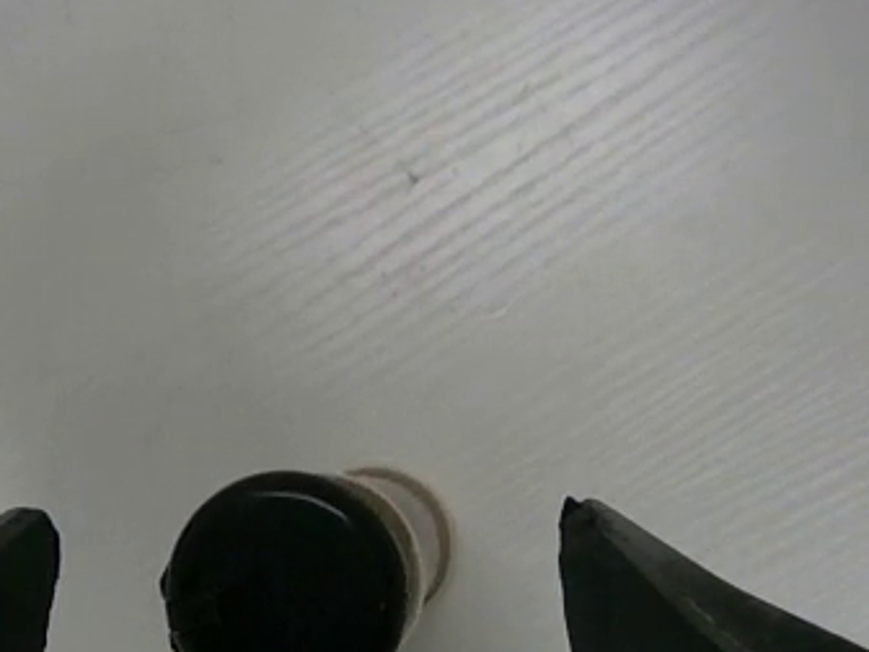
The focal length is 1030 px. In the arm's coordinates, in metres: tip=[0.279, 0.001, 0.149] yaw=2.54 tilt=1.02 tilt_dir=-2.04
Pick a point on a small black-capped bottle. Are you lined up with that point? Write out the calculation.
Small black-capped bottle: at (298, 580)
Going straight down, the gripper lands at: (336, 526)
Gap right in the picture ≈ -0.007 m
Gap up in the picture ≈ -0.010 m
Picture right, in the arm's axes = (cos(yaw), sin(yaw)) = (cos(2.54), sin(2.54)) = (-0.824, 0.566)
Picture up, in the arm's axes = (-sin(yaw), cos(yaw)) = (-0.566, -0.824)
Move = gap right × picture right + gap up × picture up = -0.007 × (-0.824, 0.566) + (-0.010) × (-0.566, -0.824) = (0.011, 0.004) m
New position = tip + move = (0.279, 0.001) + (0.011, 0.004) = (0.290, 0.005) m
Length of the move = √(0.011² + 0.004²) = 0.012 m
Lined up (within 0.02 m)? 0.012 < 0.02, so yes
